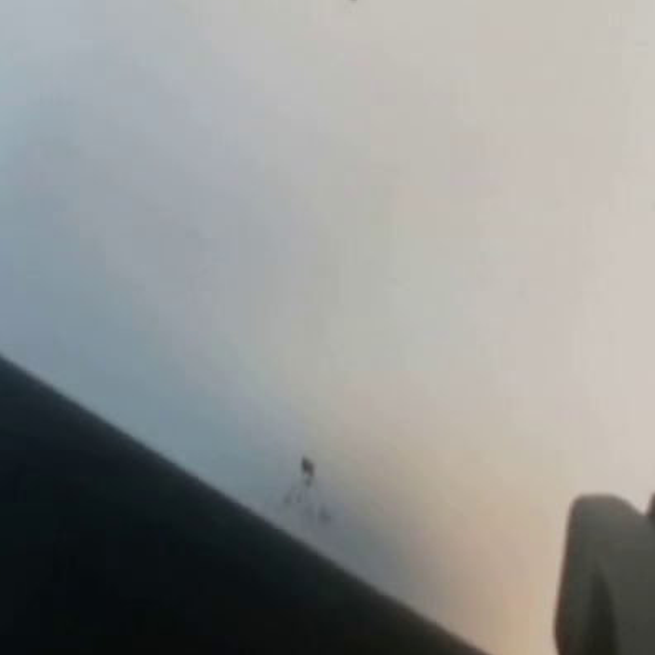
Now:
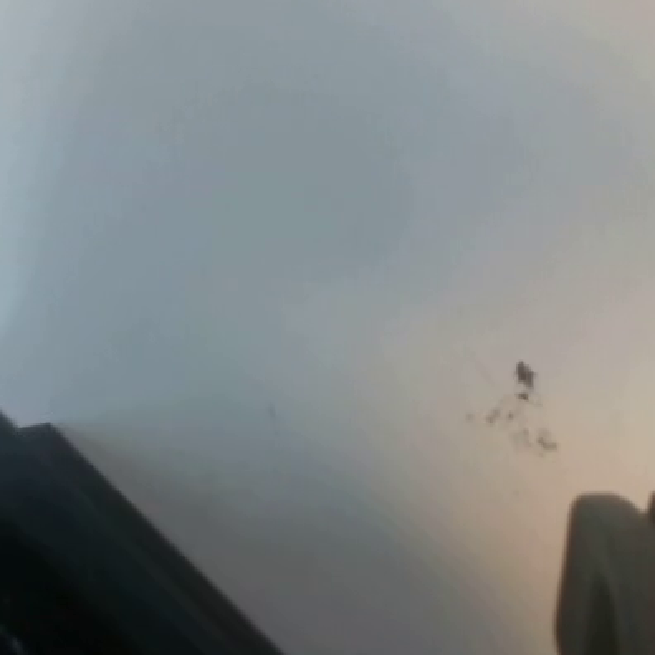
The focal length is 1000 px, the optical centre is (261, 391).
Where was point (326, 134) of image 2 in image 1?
[155, 300]
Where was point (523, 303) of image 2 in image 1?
[303, 416]
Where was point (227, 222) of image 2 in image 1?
[80, 365]
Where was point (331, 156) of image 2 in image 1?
[159, 315]
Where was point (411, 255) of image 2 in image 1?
[220, 385]
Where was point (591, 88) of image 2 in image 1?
[337, 268]
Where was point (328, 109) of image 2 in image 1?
[155, 282]
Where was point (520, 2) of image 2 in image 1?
[286, 211]
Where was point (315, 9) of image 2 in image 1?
[143, 213]
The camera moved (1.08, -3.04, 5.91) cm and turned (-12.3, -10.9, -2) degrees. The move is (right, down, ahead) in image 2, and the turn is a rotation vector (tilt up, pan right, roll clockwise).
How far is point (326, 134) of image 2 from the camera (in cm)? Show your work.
In image 1: (155, 300)
Lens distortion: small
Without the rotation = (155, 300) rotated by (12.3, 10.9, 2) degrees = (353, 75)
Disparity in y = 75 - 134 = -59 px
Pixels from centre = 75 - 391 = -316 px
Depth = (focal length * move down - pixels from centre * move ahead) / disparity = (1000 * (-3.04) - (-316) * 5.91) / (-59) = (-3040 - (-1867.56)) / (-59) = -1172.44 / (-59) = 19.9 cm
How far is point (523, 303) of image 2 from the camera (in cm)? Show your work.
In image 1: (303, 416)
Lens distortion: small
Without the rotation = (303, 416) rotated by (12.3, 10.9, 2) degrees = (504, 201)
Disparity in y = 201 - 303 = -102 px
Pixels from centre = 201 - 391 = -190 px
Depth = (focal length * move down - pixels from centre * move ahead) / disparity = (1000 * (-3.04) - (-190) * 5.91) / (-102) = (-3040 - (-1122.9)) / (-102) = -1917.1 / (-102) = 18.8 cm
